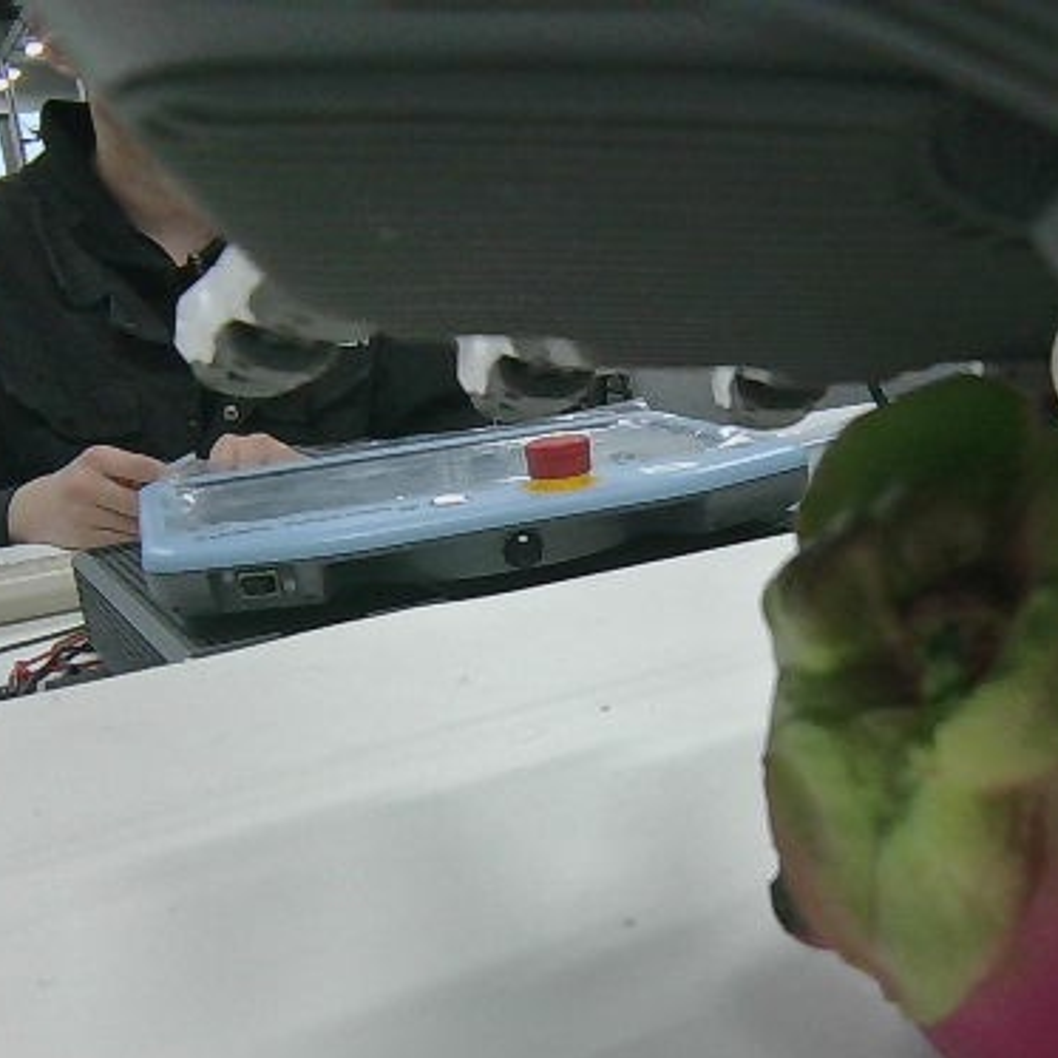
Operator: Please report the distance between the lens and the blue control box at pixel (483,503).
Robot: 0.548 meters
